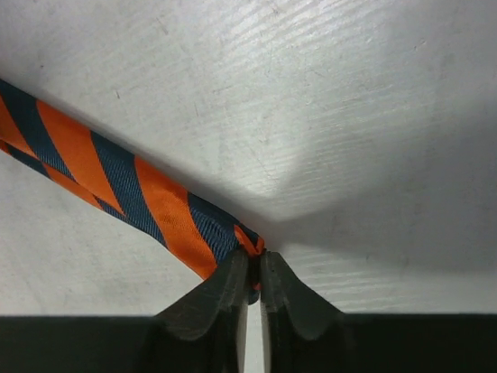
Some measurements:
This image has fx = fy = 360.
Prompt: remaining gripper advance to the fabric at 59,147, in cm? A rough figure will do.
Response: 5

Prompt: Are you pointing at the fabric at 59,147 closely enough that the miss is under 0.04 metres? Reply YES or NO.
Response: NO

